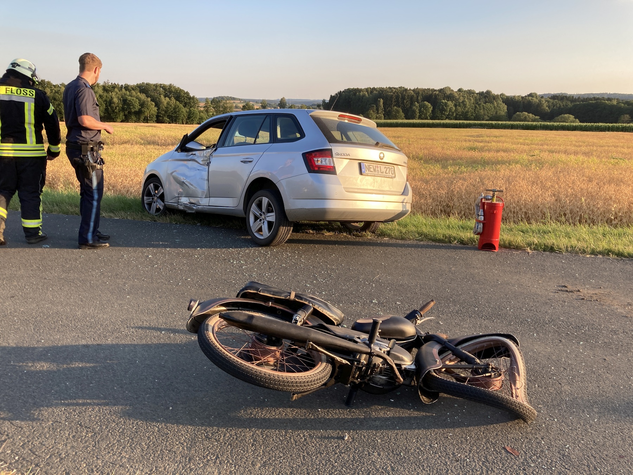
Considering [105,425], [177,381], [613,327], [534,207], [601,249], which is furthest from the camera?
[534,207]

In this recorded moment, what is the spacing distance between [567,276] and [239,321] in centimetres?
454

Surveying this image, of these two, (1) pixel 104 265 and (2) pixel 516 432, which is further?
(1) pixel 104 265

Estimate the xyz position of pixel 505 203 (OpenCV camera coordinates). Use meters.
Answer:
(3.68, -0.66, 10.13)

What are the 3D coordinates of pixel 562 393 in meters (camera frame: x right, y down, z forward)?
(1.50, 0.95, 3.17)

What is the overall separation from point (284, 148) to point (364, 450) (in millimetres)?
4751

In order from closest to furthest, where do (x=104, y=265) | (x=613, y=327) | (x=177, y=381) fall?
(x=177, y=381) → (x=613, y=327) → (x=104, y=265)

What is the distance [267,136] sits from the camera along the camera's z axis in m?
7.08

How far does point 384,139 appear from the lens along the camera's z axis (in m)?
7.11

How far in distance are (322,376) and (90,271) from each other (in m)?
3.76

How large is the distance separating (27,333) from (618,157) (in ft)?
92.5

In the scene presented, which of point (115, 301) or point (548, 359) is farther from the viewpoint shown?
point (115, 301)

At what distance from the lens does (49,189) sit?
1212 cm

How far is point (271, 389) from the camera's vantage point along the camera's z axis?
9.03ft

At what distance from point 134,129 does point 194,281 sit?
4434cm

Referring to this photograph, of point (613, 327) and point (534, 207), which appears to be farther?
point (534, 207)

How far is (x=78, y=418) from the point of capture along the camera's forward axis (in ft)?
8.88

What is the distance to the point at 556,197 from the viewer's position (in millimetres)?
10203

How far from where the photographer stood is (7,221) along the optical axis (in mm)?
8109

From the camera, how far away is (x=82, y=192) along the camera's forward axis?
6371 millimetres

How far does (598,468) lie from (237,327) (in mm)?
1910

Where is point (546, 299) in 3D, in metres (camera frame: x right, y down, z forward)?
(2.24, 0.60, 5.05)

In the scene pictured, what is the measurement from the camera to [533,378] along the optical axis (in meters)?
3.37
